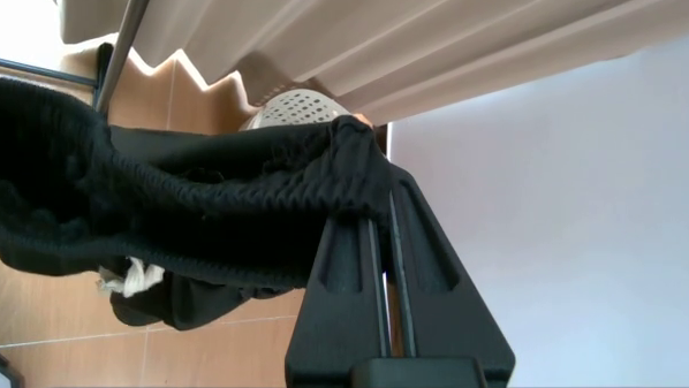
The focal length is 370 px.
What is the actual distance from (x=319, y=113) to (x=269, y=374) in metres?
0.89

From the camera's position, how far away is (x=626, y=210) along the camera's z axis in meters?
1.00

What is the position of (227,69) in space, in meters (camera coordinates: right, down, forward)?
(-0.335, -0.358, 1.067)

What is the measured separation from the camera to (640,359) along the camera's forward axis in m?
0.96

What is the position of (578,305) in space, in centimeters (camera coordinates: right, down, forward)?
(68.2, 32.5, 106.5)

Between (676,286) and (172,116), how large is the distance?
145.5cm

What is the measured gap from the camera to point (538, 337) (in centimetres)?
112.3

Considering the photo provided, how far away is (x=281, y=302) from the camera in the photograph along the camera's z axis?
4.354 feet

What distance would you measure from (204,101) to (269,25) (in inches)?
18.45

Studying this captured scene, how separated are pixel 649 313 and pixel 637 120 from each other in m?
0.52

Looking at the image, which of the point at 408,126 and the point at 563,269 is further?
the point at 408,126

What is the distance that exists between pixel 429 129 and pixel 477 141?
0.703 ft

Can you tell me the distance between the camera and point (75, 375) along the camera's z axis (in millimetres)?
942

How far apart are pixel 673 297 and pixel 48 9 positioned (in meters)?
1.76

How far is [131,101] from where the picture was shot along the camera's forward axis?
106.2cm

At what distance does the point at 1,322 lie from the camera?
2.835 ft

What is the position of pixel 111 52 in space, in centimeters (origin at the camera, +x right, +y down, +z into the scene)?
(-65.5, -39.8, 103.6)

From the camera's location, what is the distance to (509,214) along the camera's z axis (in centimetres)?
121.8

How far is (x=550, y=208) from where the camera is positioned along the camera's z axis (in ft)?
3.73

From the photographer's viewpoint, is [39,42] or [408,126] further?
[408,126]
